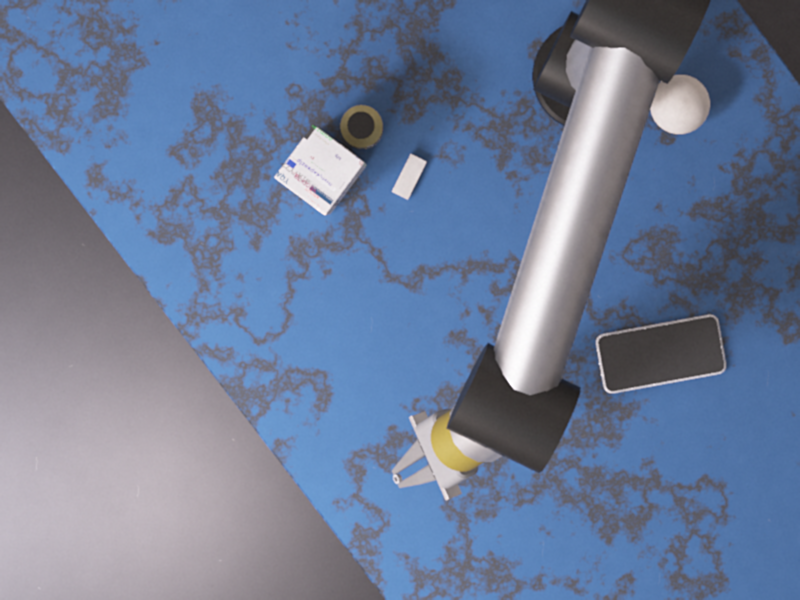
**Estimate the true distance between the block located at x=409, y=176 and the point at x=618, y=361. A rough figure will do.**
Roughly 0.3 m.

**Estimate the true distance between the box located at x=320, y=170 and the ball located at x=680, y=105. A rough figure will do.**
Roughly 0.4 m.

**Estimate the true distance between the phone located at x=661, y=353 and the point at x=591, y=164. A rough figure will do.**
Roughly 0.5 m.

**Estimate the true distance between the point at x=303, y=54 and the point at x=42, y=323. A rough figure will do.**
Roughly 0.9 m.

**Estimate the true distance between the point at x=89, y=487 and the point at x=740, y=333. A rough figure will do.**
Roughly 1.2 m.

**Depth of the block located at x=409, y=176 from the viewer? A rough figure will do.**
Roughly 2.7 m.

